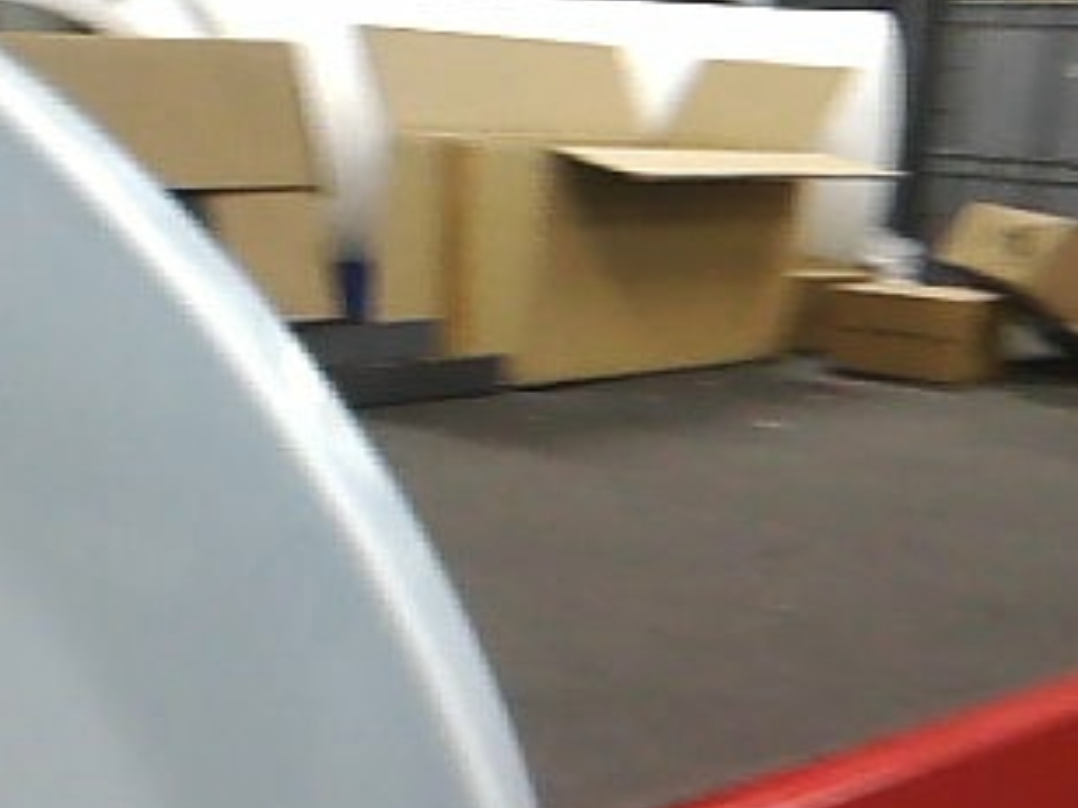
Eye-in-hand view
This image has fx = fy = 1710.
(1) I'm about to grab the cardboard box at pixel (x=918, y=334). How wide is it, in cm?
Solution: About 11.4 cm.
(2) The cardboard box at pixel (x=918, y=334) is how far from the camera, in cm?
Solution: It's about 205.8 cm away.
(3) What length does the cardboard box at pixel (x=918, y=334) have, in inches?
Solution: 8.3 in or so.
